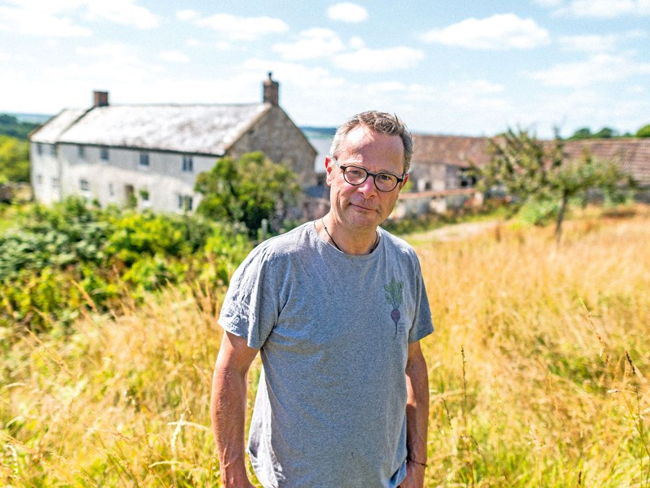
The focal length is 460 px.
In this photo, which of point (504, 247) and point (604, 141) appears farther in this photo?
point (604, 141)

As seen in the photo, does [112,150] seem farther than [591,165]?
Yes

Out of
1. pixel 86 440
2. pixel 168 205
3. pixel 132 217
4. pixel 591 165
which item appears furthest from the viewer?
pixel 168 205

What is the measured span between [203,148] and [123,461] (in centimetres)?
2017

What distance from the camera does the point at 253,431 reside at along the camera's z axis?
1.79m

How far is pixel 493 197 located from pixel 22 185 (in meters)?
35.4

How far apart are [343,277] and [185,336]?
2405 millimetres

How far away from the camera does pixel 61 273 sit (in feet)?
19.3

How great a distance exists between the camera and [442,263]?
6.02 meters

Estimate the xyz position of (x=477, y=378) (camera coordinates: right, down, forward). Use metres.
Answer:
(1.16, 1.02, 3.49)

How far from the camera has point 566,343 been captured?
153 inches

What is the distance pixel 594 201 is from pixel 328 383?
30420mm

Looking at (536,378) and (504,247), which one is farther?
(504,247)

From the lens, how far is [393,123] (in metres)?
1.59

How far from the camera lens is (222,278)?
200 inches

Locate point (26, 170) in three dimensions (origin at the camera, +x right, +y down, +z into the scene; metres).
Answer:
(-24.88, -6.14, 38.63)

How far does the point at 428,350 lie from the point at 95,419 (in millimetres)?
2400

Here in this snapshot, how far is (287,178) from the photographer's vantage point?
1275cm

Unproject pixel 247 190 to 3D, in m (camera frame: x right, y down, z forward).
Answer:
(-1.96, -1.34, 11.64)

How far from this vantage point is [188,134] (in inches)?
900

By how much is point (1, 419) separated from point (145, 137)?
2399cm

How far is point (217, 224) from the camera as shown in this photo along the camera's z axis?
890 cm

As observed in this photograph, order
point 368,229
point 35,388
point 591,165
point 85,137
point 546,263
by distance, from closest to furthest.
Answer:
1. point 368,229
2. point 35,388
3. point 546,263
4. point 591,165
5. point 85,137
